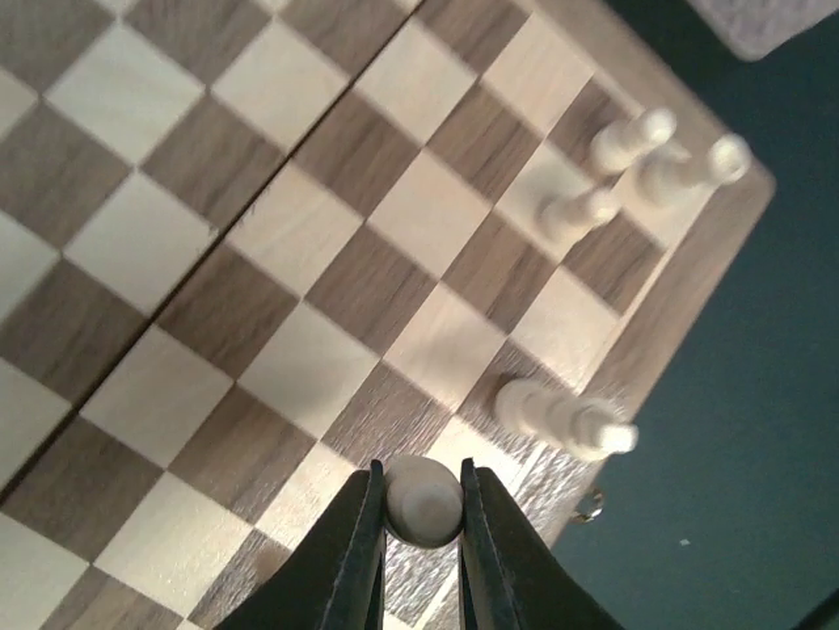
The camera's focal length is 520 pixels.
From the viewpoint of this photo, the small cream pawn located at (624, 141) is 164mm away.
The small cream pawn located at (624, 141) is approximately 14mm in width.
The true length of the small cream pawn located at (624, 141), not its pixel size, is 28mm.
